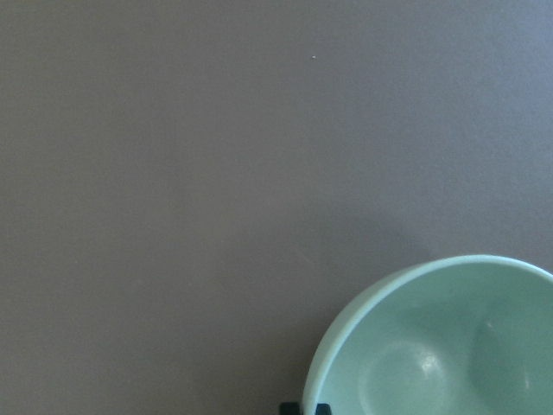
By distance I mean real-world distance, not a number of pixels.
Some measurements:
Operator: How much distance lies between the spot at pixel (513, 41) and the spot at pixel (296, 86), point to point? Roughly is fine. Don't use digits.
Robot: one hundred twenty-five millimetres
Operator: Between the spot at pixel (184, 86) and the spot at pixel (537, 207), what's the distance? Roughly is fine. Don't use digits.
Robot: one hundred ninety-six millimetres
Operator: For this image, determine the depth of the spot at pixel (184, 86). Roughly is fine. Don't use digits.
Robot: one hundred ninety-three millimetres
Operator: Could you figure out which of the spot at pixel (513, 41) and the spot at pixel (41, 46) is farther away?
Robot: the spot at pixel (513, 41)
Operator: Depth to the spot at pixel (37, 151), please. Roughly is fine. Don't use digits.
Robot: one hundred eighty-three millimetres
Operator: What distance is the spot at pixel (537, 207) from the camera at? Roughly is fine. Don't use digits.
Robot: two hundred eighteen millimetres
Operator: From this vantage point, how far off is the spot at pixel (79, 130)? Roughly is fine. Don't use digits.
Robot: one hundred eighty-six millimetres
